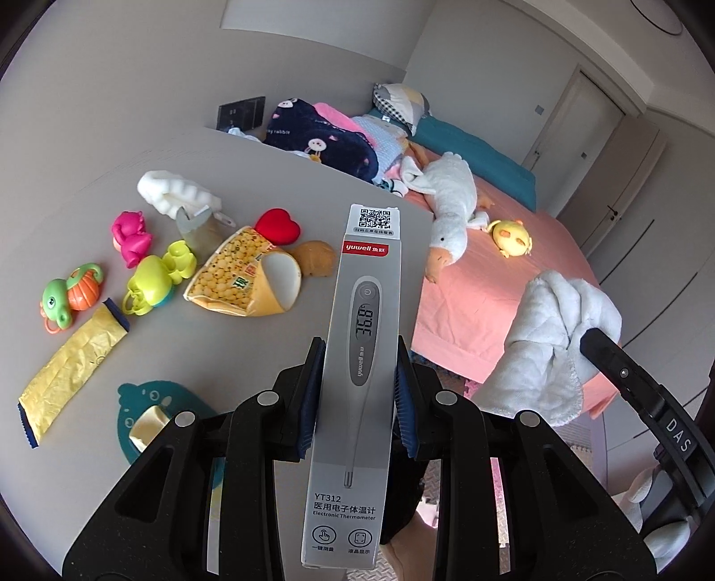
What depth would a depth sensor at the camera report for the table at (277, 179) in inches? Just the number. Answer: 14.5
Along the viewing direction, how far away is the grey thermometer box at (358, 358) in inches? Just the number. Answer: 3.8
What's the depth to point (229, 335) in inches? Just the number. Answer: 7.9
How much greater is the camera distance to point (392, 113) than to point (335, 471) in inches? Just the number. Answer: 58.4
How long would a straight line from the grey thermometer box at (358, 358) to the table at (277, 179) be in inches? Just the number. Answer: 13.6
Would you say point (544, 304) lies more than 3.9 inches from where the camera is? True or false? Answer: true
